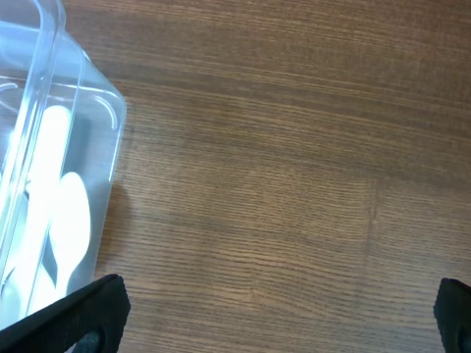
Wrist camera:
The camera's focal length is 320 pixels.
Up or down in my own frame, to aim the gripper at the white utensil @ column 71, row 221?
It's down.
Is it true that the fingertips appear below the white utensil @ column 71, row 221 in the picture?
Yes.
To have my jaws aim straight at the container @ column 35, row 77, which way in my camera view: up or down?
In the picture, up.
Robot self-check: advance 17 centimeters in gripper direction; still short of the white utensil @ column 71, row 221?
No.
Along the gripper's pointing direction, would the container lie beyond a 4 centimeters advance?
Yes.
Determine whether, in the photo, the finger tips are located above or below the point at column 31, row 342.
The finger tips appear above the point at column 31, row 342 in the photo.
